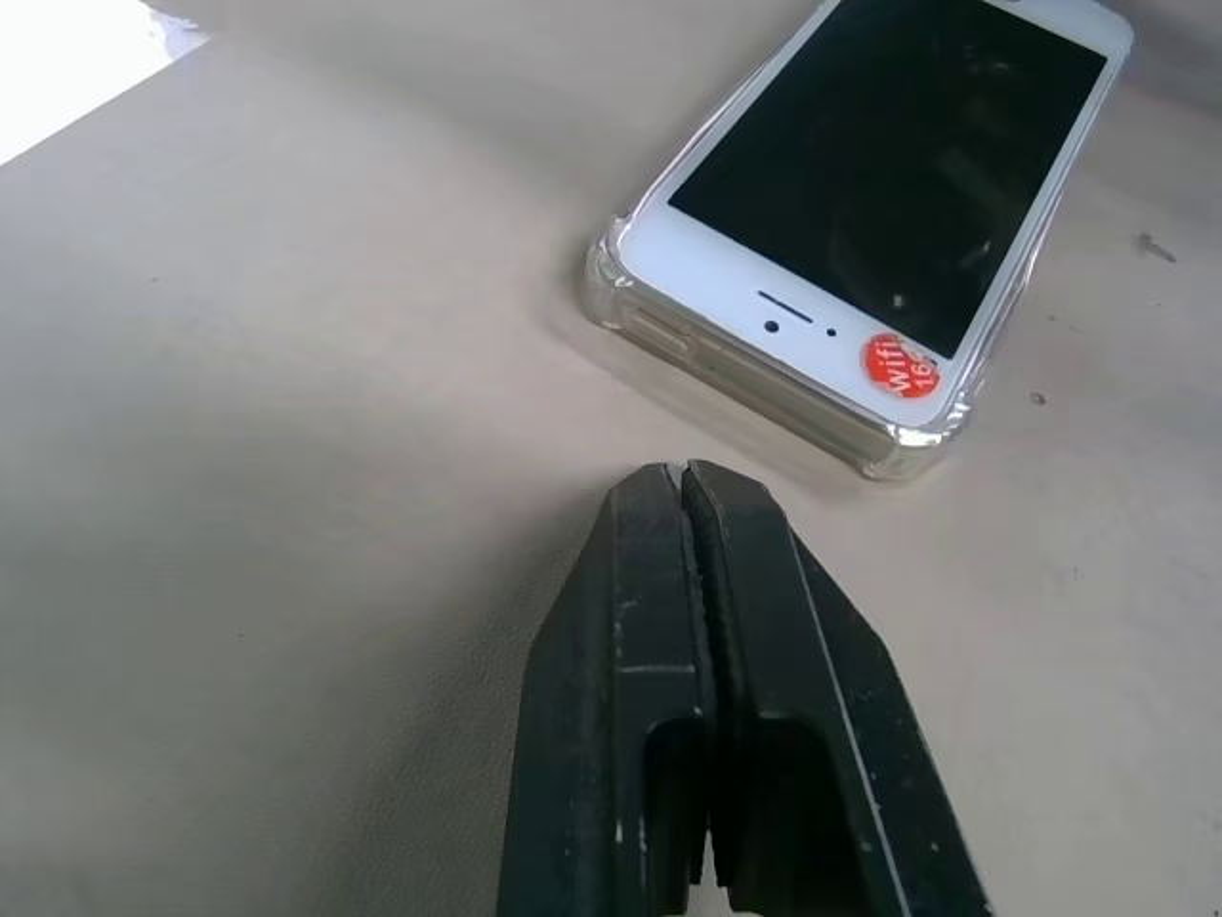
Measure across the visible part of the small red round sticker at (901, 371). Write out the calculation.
Actual size ≈ 1.2 cm
Endpoints: (864, 345), (931, 393)
Apparent size = √((931 - 864)² + (393 - 345)²) = 82 px
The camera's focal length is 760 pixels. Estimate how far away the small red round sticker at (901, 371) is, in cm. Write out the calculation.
Distance = focal length × actual size / apparent size = 760 × 1.2 / 82 = 11.1 cm
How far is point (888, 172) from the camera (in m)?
0.127
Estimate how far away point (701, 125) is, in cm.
12.5
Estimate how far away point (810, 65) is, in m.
0.136
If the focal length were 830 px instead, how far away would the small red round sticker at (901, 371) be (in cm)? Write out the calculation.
Distance = focal length × actual size / apparent size = 830 × 1.2 / 82 = 12.1 cm
